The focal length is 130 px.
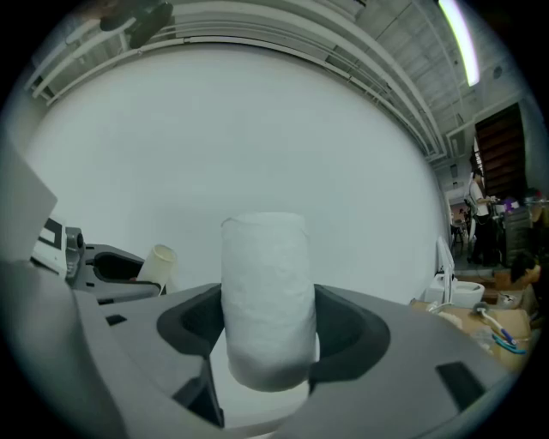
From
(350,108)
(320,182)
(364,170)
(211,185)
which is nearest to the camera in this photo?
(211,185)

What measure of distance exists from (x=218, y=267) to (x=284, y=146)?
41.4 centimetres

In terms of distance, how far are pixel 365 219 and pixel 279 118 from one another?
0.52 metres

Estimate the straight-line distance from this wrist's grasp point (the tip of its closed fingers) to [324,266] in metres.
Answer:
0.32

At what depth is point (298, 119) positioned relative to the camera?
1.483ft

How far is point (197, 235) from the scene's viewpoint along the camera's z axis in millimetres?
280

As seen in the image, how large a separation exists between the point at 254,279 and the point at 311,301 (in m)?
0.04

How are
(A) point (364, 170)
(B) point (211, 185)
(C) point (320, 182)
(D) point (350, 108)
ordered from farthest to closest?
(D) point (350, 108) → (A) point (364, 170) → (C) point (320, 182) → (B) point (211, 185)

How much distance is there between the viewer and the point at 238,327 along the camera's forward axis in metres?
0.07

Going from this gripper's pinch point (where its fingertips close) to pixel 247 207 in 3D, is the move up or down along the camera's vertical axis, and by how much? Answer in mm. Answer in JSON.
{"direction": "up", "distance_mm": 87}

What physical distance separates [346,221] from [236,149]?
43.1 centimetres

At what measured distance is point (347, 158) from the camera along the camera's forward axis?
0.50 m

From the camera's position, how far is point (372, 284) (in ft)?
1.39

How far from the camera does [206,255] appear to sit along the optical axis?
279mm

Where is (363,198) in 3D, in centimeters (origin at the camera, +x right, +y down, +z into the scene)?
(37.4, -9.2, 48.0)

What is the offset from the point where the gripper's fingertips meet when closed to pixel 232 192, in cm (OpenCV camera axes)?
(-10.3, -12.6, 21.6)

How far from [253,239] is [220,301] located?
5.1 cm

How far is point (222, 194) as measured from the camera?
315mm

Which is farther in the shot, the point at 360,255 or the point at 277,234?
the point at 360,255

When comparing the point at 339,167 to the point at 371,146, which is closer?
the point at 339,167

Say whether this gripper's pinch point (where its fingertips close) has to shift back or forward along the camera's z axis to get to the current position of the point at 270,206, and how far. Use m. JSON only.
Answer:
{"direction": "forward", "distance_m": 0.241}

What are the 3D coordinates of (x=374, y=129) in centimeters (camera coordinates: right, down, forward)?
(73.3, -66.4, 69.2)

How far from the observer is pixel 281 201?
36.0 cm

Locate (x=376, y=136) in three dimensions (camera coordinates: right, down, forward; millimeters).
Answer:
(710, -585, 671)

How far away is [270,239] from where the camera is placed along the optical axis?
0.245 feet

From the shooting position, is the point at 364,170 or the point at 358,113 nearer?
the point at 364,170

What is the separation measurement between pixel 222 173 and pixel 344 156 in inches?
19.63
